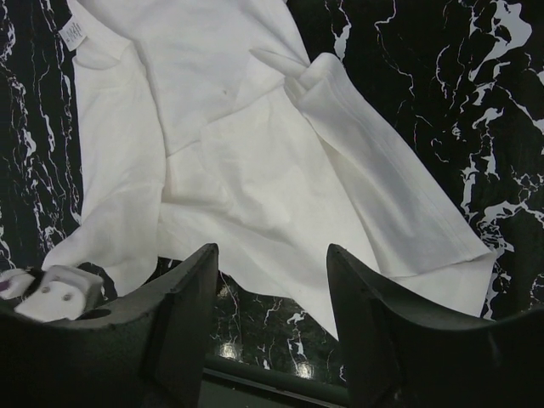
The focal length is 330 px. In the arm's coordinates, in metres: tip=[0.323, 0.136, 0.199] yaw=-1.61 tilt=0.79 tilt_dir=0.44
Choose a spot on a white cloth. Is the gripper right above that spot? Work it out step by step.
White cloth: pixel (286, 167)
Going straight down, the gripper lands at: (349, 199)
Gap right in the image ≈ -0.058 m
Gap up in the image ≈ 0.026 m
Image right, in the arm's axes = (cos(yaw), sin(yaw)) = (cos(-1.61), sin(-1.61)) = (-0.039, -0.999)
Image up, in the arm's axes = (-sin(yaw), cos(yaw)) = (0.999, -0.039)
Move = gap right * image right + gap up * image up = -0.058 * (-0.039, -0.999) + 0.026 * (0.999, -0.039) = (0.028, 0.057) m
Goal = tip + move = (0.323, 0.136) + (0.028, 0.057) = (0.351, 0.193) m
Length of the move = sqrt(0.028^2 + 0.057^2) = 0.064 m
Lined up (within 0.02 m)? 0.064 >= 0.02, so no
